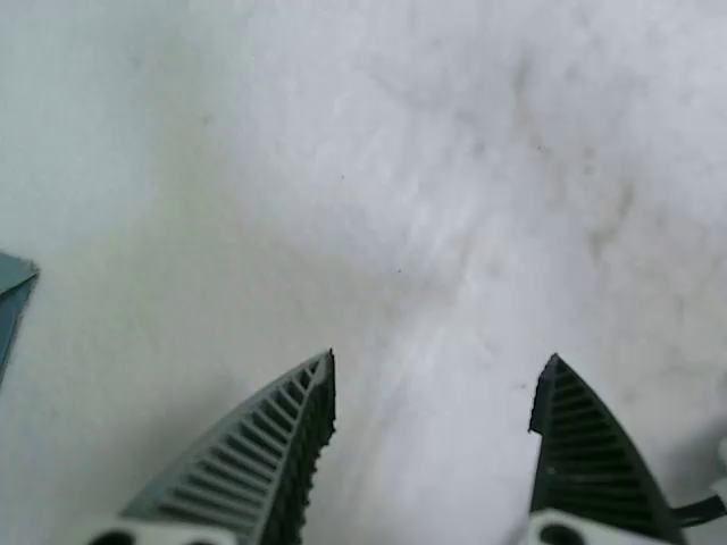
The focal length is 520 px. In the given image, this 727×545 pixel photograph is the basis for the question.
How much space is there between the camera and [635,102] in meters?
0.147

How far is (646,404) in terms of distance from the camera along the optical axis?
0.474 ft

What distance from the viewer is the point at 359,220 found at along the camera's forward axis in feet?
0.511

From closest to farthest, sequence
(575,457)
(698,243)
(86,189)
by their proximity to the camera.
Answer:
(575,457), (698,243), (86,189)

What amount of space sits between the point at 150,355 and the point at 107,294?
24 millimetres

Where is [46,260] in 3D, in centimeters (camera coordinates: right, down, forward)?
(-10.0, -0.2, 16.9)

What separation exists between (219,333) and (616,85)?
0.138 metres

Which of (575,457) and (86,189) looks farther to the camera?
(86,189)

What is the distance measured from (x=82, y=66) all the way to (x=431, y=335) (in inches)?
5.53

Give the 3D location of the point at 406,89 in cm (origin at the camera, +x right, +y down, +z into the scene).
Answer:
(1.6, -5.3, 15.5)

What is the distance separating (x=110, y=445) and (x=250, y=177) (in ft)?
0.317

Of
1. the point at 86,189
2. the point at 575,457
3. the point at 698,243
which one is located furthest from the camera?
the point at 86,189

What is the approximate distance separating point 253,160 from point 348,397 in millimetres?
78

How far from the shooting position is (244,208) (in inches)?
6.31

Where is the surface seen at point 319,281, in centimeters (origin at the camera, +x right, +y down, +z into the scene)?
(-1.0, 0.4, 15.7)

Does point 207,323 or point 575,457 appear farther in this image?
point 207,323

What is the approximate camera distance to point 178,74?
0.537 feet

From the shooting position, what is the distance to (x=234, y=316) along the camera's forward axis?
161mm

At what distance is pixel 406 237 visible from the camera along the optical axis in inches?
6.06

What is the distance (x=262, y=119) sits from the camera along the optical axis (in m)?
0.160

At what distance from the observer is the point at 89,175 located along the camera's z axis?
167mm

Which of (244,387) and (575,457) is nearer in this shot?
(575,457)

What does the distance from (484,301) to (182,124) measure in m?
0.108
